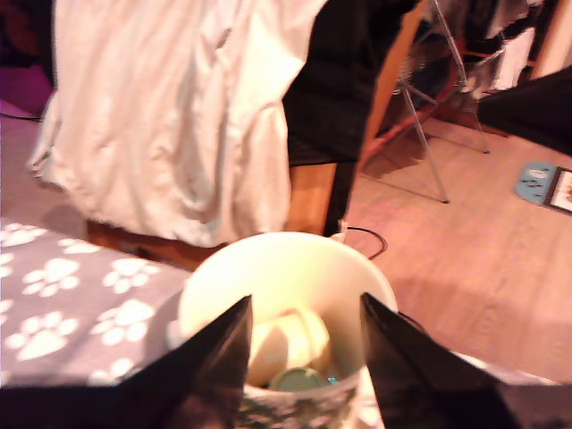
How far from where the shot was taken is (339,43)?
28.6 cm

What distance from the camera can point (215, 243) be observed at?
428 millimetres

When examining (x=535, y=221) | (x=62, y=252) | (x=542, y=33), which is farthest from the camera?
(x=542, y=33)

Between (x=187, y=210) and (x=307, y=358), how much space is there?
310mm

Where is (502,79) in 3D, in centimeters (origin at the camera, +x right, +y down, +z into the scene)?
(82.2, -53.1, 156.0)

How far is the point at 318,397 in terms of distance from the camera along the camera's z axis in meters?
0.127

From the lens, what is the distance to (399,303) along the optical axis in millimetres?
1229

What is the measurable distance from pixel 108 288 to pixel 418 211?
1527mm

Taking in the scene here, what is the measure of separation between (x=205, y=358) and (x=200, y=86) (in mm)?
302

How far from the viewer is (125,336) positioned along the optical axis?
228 mm

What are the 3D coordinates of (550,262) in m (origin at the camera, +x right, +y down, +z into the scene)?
(0.905, 0.154, 1.402)

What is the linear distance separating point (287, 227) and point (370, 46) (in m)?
0.176

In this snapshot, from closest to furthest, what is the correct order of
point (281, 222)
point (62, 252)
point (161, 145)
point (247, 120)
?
point (62, 252)
point (247, 120)
point (281, 222)
point (161, 145)

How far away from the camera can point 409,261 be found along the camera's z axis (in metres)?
1.388

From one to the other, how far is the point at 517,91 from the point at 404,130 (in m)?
2.210

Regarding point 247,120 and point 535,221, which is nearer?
point 247,120

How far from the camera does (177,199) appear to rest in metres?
0.453

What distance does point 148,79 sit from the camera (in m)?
0.402

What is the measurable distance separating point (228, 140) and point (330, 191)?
4.44 inches

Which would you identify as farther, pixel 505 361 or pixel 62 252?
pixel 505 361

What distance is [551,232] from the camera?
60.86 inches

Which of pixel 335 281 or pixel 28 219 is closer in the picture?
pixel 335 281

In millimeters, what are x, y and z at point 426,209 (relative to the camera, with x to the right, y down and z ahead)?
(564, -34, 1655)
